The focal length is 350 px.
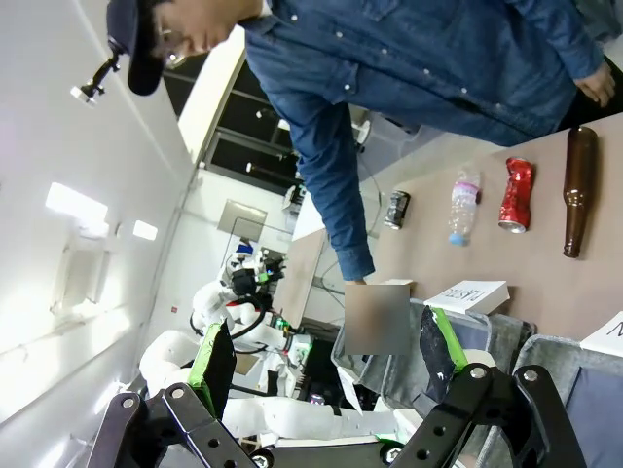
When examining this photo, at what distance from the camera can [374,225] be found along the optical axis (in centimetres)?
317.8

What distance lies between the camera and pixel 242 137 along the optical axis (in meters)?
5.02

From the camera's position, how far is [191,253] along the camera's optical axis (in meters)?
5.35

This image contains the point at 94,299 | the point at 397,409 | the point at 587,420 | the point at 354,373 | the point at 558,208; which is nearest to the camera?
the point at 587,420

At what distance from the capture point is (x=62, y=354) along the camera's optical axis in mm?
2341

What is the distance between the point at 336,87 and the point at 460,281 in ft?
1.50

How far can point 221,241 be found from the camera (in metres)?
5.39

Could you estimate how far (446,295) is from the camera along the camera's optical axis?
60.2 cm

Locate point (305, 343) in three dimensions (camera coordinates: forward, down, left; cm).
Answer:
(200.1, 58.4, 3.9)

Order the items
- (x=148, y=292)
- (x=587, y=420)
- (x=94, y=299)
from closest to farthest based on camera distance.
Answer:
(x=587, y=420)
(x=94, y=299)
(x=148, y=292)

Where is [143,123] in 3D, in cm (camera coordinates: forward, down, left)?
(301.6, -113.3, 160.6)

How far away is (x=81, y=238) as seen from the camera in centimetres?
248.3

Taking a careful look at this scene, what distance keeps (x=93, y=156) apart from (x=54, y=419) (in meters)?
2.36

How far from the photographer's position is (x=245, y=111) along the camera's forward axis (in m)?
4.97

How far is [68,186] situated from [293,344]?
189.5 cm

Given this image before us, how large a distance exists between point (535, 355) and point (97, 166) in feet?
9.73

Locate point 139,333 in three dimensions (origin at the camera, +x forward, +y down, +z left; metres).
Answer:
(4.816, 1.375, 2.587)

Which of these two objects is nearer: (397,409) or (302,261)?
(397,409)

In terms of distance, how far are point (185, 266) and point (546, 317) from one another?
5.43 meters

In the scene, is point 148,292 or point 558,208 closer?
point 558,208

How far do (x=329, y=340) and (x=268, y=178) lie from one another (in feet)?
11.90

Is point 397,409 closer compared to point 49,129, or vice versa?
point 397,409

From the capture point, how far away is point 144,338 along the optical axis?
17.048ft
